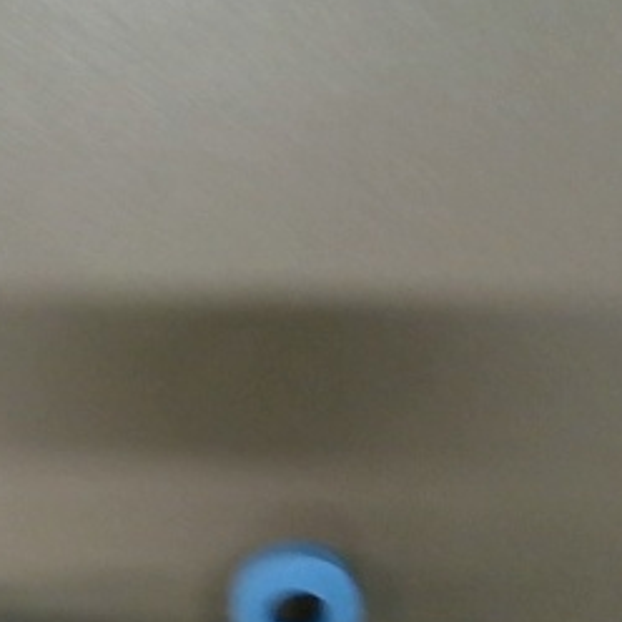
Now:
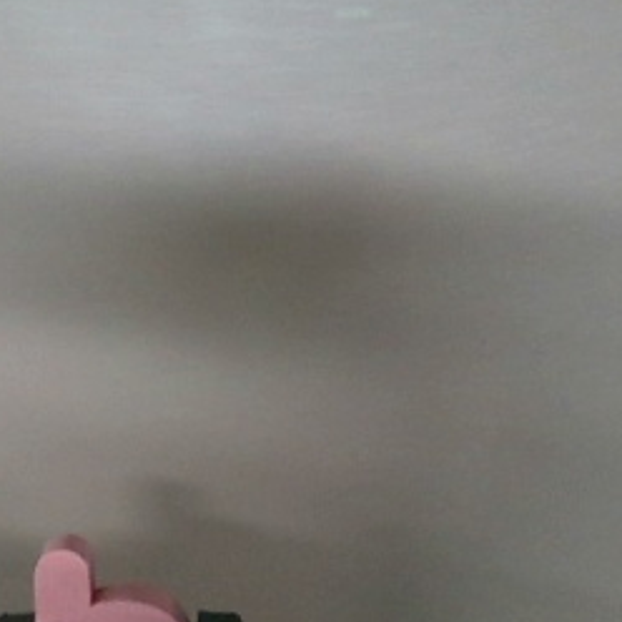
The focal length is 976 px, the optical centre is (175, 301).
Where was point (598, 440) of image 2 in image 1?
out of view
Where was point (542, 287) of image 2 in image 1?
out of view
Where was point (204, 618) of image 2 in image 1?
on the gripper
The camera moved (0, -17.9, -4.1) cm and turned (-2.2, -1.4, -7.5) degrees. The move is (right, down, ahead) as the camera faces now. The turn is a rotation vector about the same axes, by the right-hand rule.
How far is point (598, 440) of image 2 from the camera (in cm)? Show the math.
Match in image 1: out of view, so can't triangulate
Depth by eye ≈ 19.7 cm
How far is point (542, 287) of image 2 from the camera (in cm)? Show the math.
Match in image 1: out of view, so can't triangulate
Depth by eye ≈ 19.2 cm
